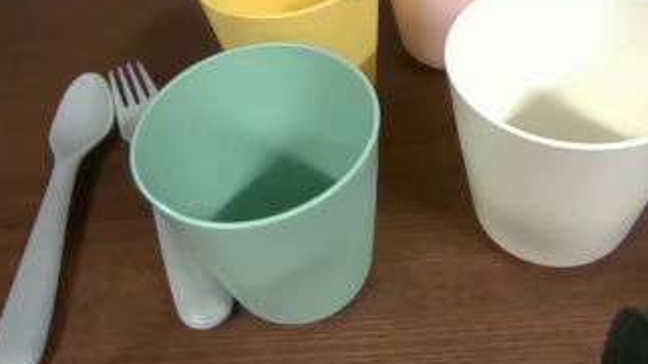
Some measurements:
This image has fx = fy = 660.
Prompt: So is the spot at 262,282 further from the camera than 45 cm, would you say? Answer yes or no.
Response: no

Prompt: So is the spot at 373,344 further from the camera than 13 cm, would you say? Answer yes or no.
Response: yes

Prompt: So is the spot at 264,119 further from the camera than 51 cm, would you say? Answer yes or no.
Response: no

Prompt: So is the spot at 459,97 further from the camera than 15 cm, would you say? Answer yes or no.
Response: yes

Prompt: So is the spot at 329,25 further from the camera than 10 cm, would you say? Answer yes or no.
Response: yes

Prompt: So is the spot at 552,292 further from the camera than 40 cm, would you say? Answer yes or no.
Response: no

